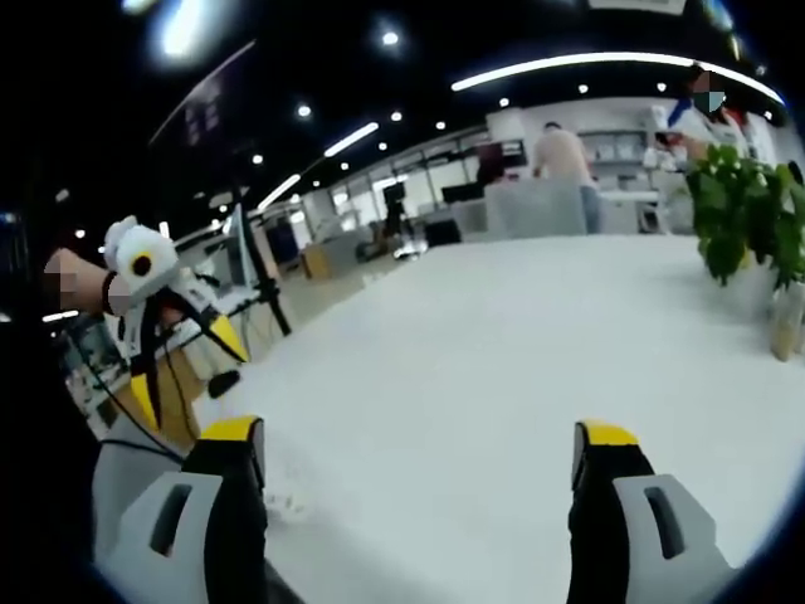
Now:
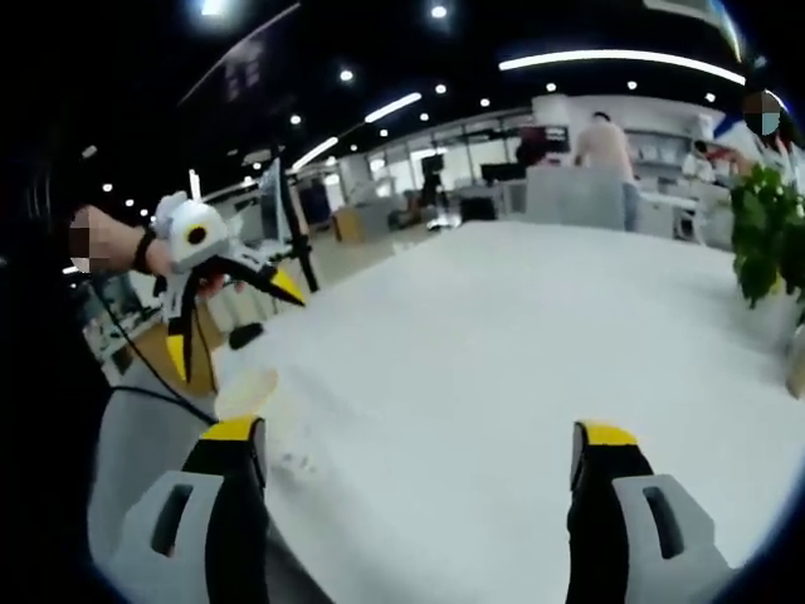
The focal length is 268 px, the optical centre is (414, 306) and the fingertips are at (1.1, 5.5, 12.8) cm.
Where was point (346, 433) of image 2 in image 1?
[328, 470]
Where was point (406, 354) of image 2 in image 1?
[380, 386]
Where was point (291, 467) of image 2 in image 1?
[276, 507]
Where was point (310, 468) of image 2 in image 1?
[296, 508]
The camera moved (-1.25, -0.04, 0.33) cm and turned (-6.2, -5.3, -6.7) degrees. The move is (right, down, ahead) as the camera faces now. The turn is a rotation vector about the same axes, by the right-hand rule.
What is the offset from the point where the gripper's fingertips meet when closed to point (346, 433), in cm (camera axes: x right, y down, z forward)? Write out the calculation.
In image 1: (328, 470)
Lens distortion: too large to triangulate
Depth ~ 27.0 cm
Right of the camera ~ -7.7 cm
Down from the camera ~ 14.4 cm
Offset = (right, down, depth) - fingertips = (-7.7, 14.4, 27.0) - (1.1, 5.5, 12.8) = (-8.8, 8.9, 14.2) cm
Between the fingers? no
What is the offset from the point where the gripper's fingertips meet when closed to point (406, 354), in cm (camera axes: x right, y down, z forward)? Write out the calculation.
In image 1: (380, 386)
Lens distortion: small
With the camera's turn undone = (380, 386) rotated by (6.2, 5.3, 6.7) degrees = (398, 352)
Shift in x = 398 - 406 = -8 px, too small to triangulate
Depth ~ 38.9 cm
Right of the camera = (x - centre x) * depth / focal length = (406 - 414) * 38.9 / 268 = -1.2 cm
Down from the camera = (y - centre y) * depth / focal length = (354 - 306) * 38.9 / 268 = 7.0 cm
Offset = (right, down, depth) - fingertips = (-1.2, 7.0, 38.9) - (1.1, 5.5, 12.8) = (-2.3, 1.5, 26.1) cm
Between the fingers? no
